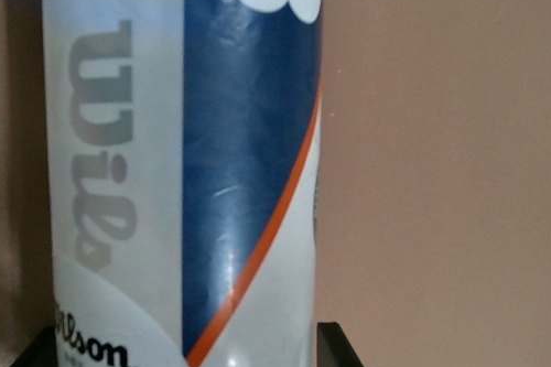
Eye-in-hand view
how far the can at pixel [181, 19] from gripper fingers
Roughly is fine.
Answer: 0.12 m.
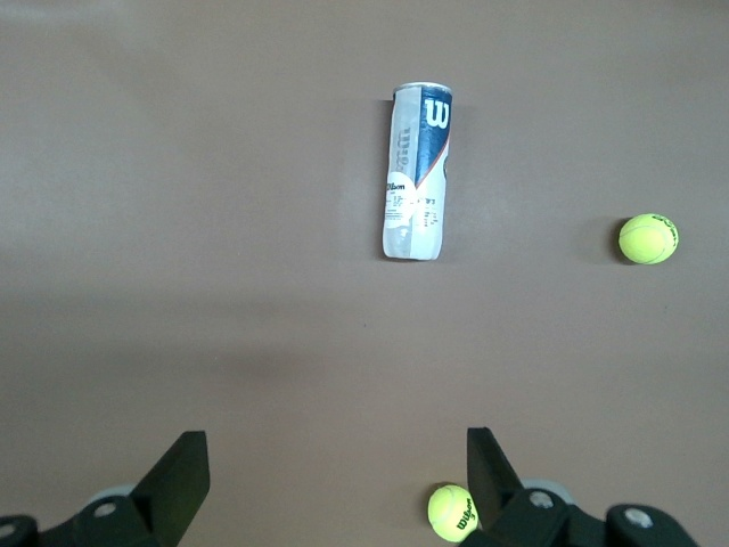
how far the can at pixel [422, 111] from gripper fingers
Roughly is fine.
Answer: 0.45 m.
